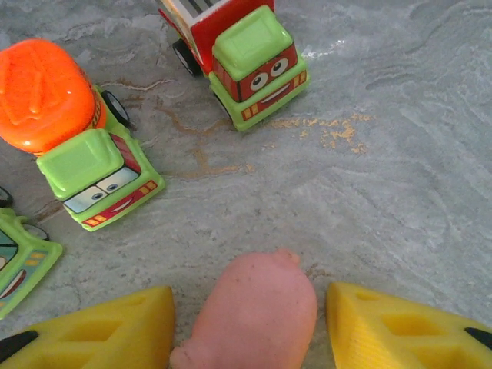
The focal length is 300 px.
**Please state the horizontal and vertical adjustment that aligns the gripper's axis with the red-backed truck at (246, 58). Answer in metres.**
0.001m to the left, 0.068m up

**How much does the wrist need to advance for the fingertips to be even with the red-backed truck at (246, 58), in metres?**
0.017m

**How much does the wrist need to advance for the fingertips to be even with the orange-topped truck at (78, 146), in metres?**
0.006m

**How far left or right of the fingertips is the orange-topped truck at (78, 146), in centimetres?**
4.5cm to the left

